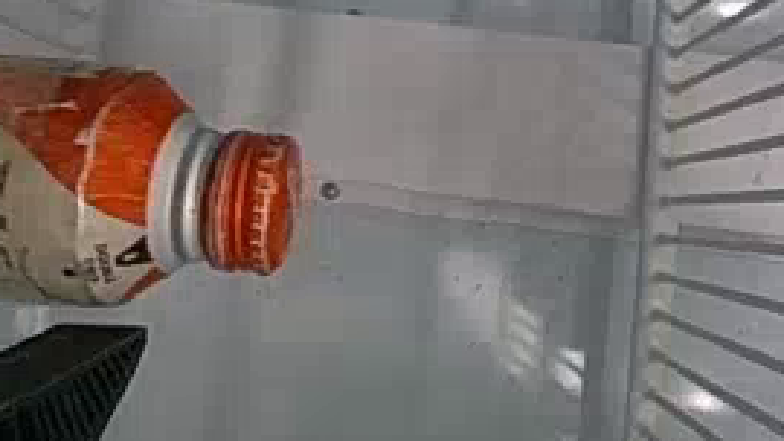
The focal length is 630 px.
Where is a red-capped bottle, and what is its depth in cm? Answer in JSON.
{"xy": [45, 181], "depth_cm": 14.6}
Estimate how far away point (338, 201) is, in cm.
31.5
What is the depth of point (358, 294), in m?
0.316
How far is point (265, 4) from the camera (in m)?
0.334
